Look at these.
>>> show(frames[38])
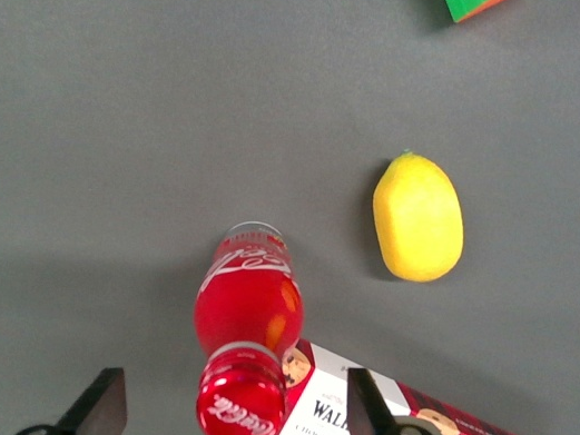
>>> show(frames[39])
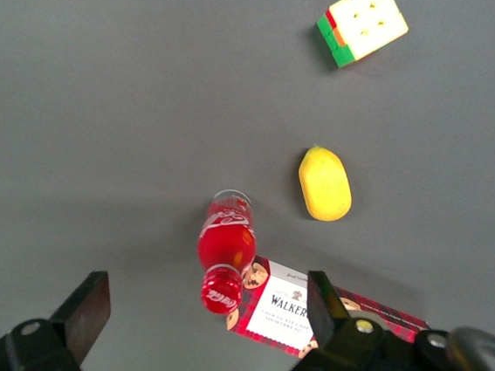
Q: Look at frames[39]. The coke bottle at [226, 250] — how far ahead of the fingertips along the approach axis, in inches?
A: 4
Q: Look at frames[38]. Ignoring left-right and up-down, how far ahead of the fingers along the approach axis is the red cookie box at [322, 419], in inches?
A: 5
